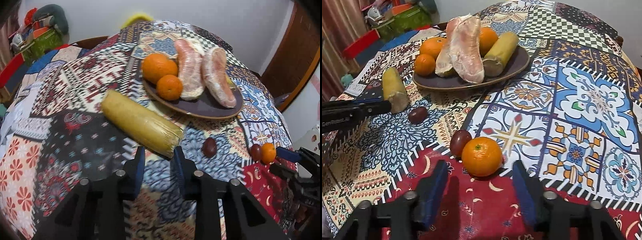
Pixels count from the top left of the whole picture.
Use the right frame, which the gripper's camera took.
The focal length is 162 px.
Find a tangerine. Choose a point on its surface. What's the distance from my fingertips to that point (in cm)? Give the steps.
Where the fingertips would meet: at (479, 170), depth ≈ 12.9 cm
Tangerine: at (482, 152), depth ≈ 12.3 cm
Ahead = object depth - fingertip depth = 12.3 - 12.9 = -0.6 cm
Right of the fingertips ≈ 0.2 cm
Down from the fingertips ≈ -1.5 cm
Total distance = √(ahead² + right² + down²) = √((-0.6)² + 0.2² + (-1.5)²) = 1.6 cm
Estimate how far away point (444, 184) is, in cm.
10.1
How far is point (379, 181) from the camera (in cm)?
13.9
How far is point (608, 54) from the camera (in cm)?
24.2
